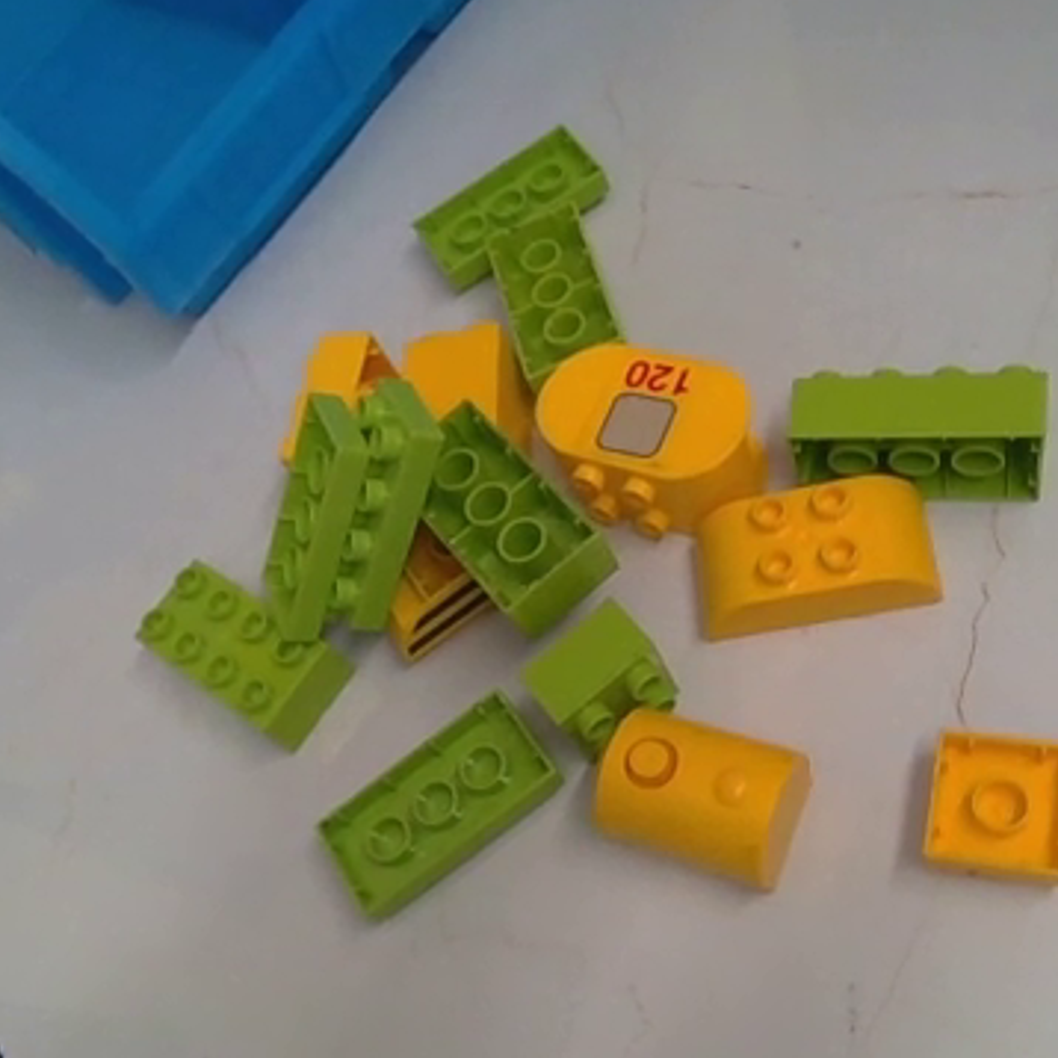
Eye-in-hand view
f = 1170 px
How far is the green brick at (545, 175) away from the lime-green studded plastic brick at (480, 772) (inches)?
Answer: About 8.6 inches.
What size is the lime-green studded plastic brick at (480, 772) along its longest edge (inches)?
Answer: About 2.5 inches.
